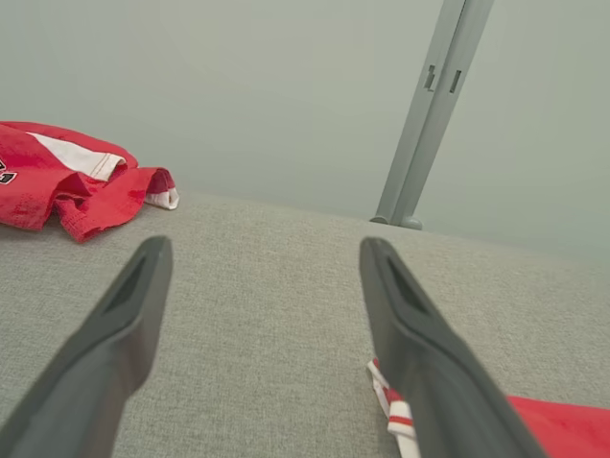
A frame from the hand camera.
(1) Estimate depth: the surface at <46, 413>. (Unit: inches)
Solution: Around 2.5 inches
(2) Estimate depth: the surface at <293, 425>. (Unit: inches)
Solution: Around 9.8 inches
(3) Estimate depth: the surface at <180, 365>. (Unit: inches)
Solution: Around 10.3 inches
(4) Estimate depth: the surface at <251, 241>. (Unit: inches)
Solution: Around 15.8 inches
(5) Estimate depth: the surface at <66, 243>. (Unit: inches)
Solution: Around 13.1 inches
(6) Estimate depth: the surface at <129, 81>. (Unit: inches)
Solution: Around 25.1 inches
